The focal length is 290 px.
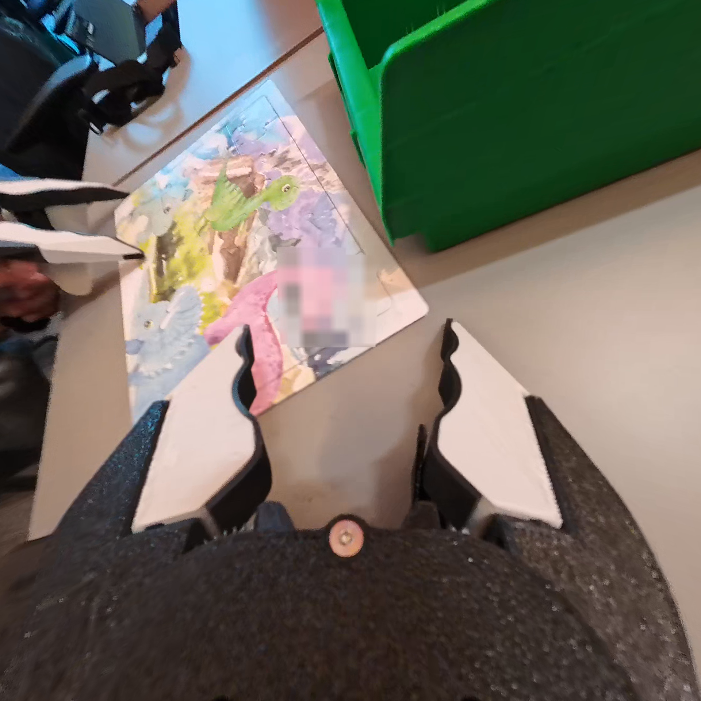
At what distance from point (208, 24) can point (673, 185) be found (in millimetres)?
550

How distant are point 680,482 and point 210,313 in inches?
10.18

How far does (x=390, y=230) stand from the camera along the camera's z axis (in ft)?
0.44

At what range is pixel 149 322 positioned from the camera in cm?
24.1

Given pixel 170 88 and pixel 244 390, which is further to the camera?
pixel 170 88

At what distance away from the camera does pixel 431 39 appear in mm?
70

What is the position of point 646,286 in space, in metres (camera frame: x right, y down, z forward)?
(0.126, -0.027, 0.125)

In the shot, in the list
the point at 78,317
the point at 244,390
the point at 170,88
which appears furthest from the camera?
the point at 170,88

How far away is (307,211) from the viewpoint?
0.21 meters

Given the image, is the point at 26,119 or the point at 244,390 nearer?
the point at 244,390

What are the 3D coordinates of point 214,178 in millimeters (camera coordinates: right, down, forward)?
(-125, -158, 271)

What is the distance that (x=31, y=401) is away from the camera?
32.4cm

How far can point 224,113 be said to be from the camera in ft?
0.99

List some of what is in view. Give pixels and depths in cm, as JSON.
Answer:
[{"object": "green bin", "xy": [531, 114], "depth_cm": 9.5}]

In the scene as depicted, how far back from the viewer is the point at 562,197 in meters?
0.14

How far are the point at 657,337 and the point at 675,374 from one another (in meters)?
0.02

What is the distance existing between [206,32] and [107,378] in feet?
1.51

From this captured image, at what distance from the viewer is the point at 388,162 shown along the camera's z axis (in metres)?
0.10
